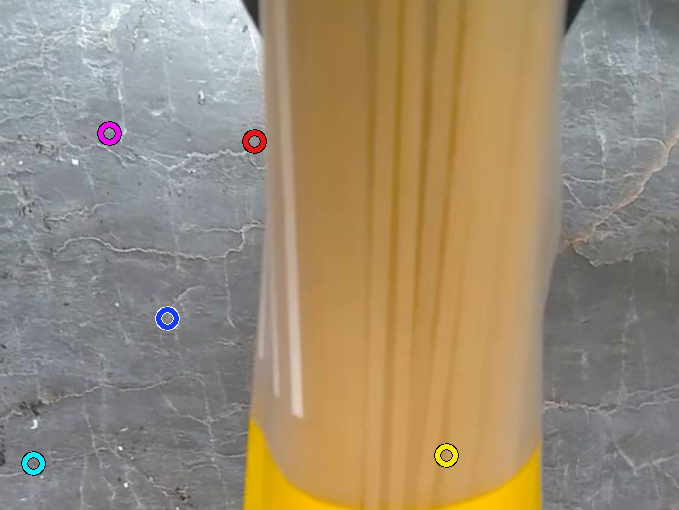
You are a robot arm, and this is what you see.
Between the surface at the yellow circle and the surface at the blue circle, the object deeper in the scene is the surface at the blue circle.
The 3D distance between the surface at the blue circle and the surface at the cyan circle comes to 7.7 cm.
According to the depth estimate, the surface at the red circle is 24.7 cm from the camera.
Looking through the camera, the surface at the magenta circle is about 24.8 cm away.
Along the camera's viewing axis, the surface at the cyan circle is 24.9 cm out.
